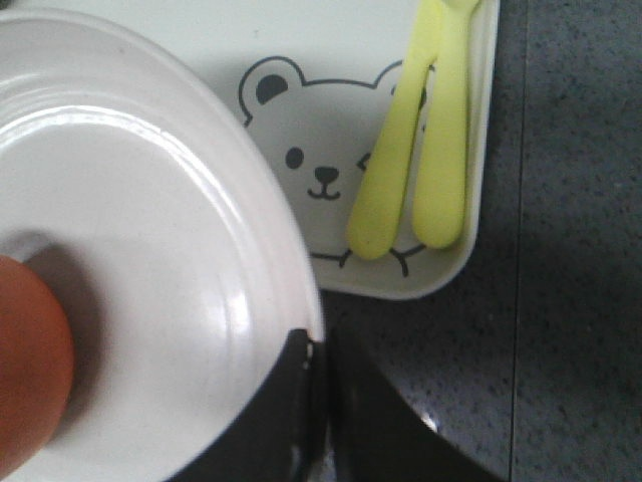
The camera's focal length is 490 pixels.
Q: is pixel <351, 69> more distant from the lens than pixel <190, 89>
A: Yep.
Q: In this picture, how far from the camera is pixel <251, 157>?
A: 11.9 cm, roughly.
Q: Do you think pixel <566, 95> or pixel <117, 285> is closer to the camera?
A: Pixel <117, 285>, by the look of it.
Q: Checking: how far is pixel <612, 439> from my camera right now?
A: 20.2 cm, roughly.
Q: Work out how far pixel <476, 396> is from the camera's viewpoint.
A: The depth is 21.7 cm.
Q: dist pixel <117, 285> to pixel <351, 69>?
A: I get 16.0 cm.
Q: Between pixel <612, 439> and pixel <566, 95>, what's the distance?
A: It comes to 14.8 cm.
